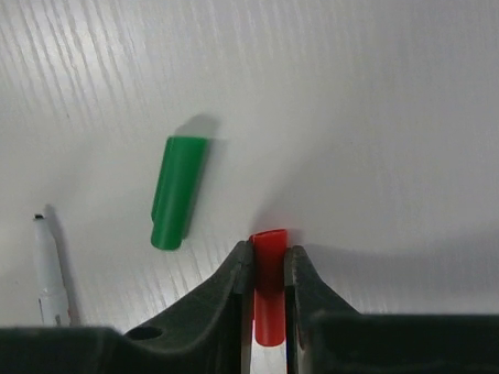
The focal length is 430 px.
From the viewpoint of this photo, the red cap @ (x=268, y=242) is fifteen centimetres away.
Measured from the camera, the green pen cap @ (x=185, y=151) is fourteen centimetres away.
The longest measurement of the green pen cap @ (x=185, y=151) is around four centimetres.
